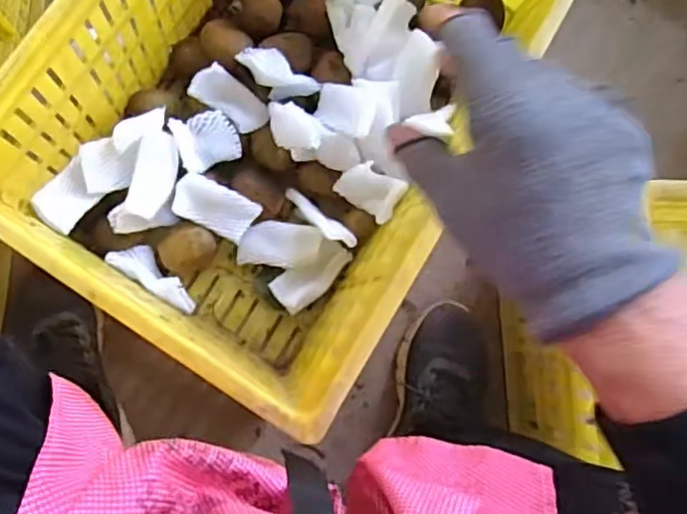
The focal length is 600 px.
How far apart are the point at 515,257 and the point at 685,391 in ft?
0.224

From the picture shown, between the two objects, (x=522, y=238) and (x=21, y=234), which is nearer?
(x=522, y=238)

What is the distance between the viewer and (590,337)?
24.6cm

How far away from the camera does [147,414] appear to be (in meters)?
0.651

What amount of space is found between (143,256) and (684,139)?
66.2cm

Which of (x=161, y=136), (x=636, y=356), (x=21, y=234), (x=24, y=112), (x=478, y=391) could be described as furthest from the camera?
(x=478, y=391)

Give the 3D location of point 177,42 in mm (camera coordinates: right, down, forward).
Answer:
(-196, -254, 658)

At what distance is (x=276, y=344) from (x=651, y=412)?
0.472 meters

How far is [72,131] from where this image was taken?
1.827 feet

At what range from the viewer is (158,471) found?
0.374 metres

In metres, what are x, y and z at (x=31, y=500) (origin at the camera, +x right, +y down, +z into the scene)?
(-0.168, 0.129, 0.318)

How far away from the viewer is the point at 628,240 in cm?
24.3

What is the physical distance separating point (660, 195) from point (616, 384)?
0.297 metres

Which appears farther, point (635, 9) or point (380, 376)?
point (635, 9)

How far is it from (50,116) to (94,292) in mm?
199

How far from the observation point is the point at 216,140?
24.60 inches

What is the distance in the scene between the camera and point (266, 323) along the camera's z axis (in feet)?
2.210

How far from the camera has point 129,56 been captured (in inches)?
22.57

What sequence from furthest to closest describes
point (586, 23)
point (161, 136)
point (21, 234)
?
1. point (586, 23)
2. point (161, 136)
3. point (21, 234)

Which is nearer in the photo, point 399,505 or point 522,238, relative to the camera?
point 522,238

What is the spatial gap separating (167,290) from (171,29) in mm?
293

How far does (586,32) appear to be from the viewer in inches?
30.50

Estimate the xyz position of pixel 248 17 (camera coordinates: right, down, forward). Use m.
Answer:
(-0.104, -0.263, 0.616)
